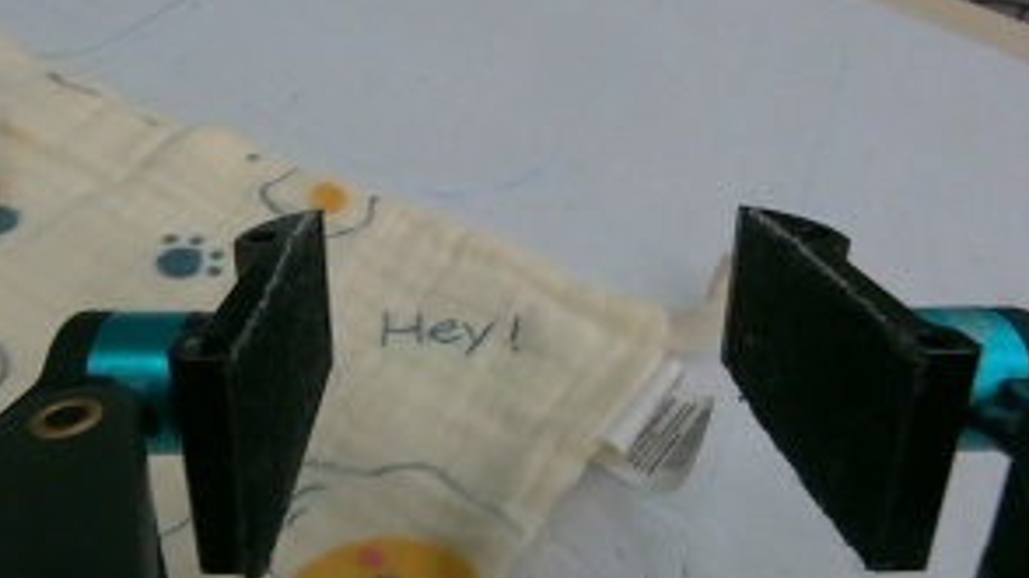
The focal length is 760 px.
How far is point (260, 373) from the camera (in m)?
0.08
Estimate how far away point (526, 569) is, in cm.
15.1
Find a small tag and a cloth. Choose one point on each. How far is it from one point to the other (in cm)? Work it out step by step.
Small tag: pixel (656, 436), depth ~ 17.3 cm
Cloth: pixel (495, 355), depth ~ 18.1 cm
Difference in the image plane ~ 4.0 cm
Depth difference = 18.1 - 17.3 = 0.8 cm
Total distance = sqrt(difference in the image plane**2 + depth difference**2) = sqrt(4.0**2 + 0.8**2) = 4.1 cm
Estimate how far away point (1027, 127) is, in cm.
26.7
